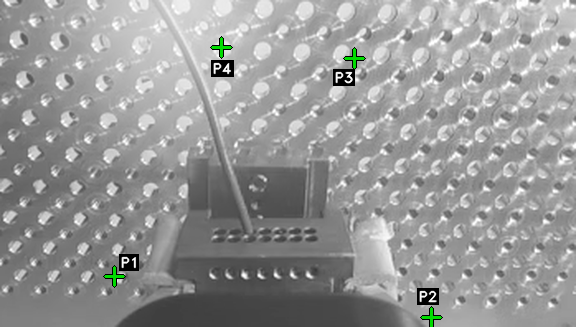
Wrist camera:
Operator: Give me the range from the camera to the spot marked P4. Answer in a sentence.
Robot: The distance between the lens and the spot marked P4 is 249 mm.
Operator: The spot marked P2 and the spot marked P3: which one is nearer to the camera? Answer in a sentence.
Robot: Depth-wise, of the spot marked P2 and the spot marked P3, the nearer is the spot marked P3.
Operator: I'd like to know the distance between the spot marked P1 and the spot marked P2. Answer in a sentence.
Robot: The 3D distance between the spot marked P1 and the spot marked P2 comes to 202 mm.
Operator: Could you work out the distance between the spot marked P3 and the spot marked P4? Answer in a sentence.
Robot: The distance of the spot marked P3 from the spot marked P4 is about 68 mm.
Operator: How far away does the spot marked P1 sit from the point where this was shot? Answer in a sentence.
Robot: The photo places the spot marked P1 at a depth of 299 mm.
